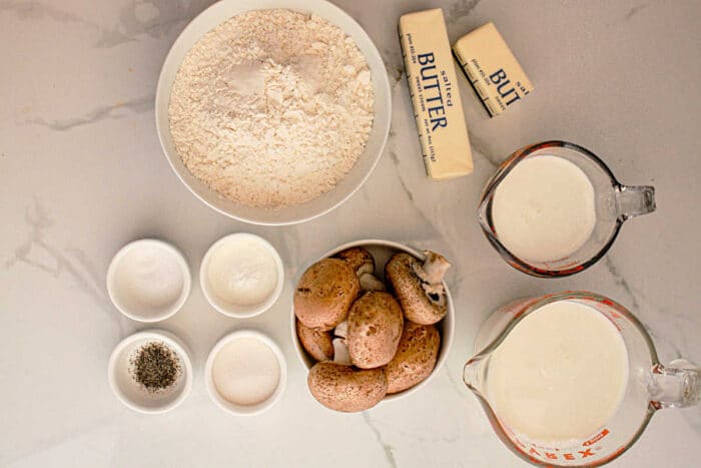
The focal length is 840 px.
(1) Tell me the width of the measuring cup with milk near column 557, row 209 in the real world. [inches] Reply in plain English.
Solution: A grasp on the measuring cup with milk near column 557, row 209 requires a jaw opening of about 3.7 in.
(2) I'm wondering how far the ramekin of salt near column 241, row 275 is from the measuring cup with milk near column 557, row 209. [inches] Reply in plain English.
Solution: The actual distance between the measuring cup with milk near column 557, row 209 and the ramekin of salt near column 241, row 275 is close to 9.1 in.
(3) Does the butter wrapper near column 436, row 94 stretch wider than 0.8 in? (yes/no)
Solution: yes
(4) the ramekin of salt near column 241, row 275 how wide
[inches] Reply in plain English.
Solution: The width of the ramekin of salt near column 241, row 275 is 2.5 in.
